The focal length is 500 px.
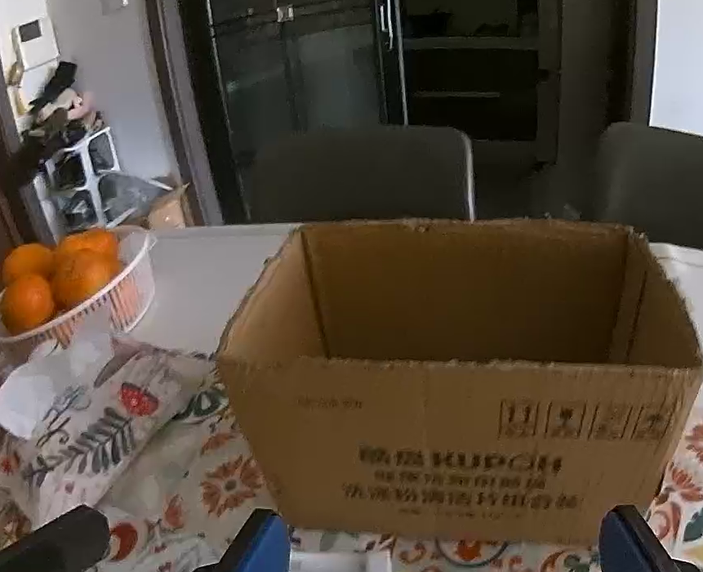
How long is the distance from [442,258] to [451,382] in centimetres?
14.4

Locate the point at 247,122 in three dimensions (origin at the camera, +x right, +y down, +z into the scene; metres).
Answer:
(-0.388, -0.600, 1.747)

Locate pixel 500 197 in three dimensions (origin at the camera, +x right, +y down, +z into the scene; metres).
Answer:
(0.749, -0.474, 2.497)

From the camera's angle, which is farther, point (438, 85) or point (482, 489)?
point (438, 85)

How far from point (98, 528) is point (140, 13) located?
187.7cm

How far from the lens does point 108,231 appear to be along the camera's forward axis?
0.667 m

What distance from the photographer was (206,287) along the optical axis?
63.3 cm

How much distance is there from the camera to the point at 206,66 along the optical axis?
165.2 centimetres

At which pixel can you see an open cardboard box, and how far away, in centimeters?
[466,407], 21.0 centimeters

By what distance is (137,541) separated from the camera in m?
0.322

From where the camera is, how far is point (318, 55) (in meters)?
1.526

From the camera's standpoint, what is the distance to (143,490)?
364mm

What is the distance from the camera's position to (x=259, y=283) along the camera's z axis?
0.293 meters

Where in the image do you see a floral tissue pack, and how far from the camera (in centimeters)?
(99, 424), 36.4 centimeters

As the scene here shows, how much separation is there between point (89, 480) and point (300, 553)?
0.625 ft

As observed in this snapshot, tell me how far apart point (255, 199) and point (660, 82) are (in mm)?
1076

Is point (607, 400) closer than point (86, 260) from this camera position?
Yes

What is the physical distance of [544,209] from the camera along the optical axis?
166.1 cm

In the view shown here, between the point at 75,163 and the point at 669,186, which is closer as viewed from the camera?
the point at 669,186
